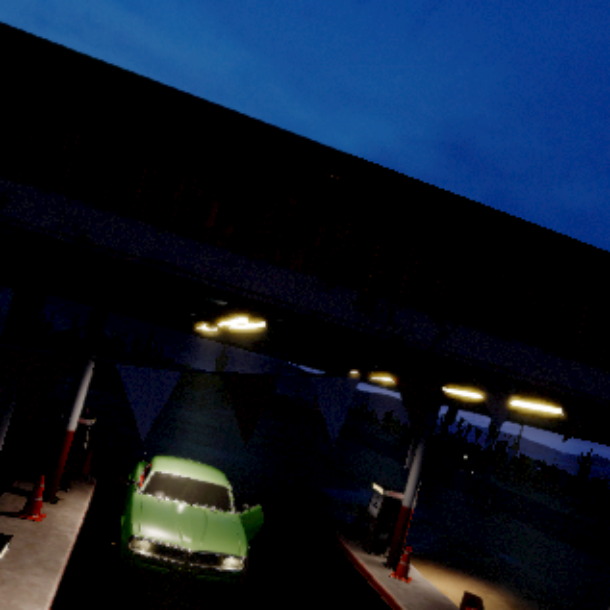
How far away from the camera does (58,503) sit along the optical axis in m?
11.4

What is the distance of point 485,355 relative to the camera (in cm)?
322

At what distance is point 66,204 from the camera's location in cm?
276

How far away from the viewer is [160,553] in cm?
900

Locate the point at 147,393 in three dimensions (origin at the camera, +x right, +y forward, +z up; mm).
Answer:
(-799, 3098, -451)

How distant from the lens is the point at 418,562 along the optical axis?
1497 centimetres

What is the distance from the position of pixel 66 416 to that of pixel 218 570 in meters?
4.43

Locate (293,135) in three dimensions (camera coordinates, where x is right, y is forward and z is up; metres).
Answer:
(-0.05, 2.94, 0.79)

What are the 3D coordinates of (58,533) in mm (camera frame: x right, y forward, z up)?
(-4014, 9831, -3734)

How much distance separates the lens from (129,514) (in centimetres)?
951

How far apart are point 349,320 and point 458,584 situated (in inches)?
512

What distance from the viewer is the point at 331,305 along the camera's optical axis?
3.03 meters

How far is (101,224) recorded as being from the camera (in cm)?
279

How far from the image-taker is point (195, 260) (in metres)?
2.89
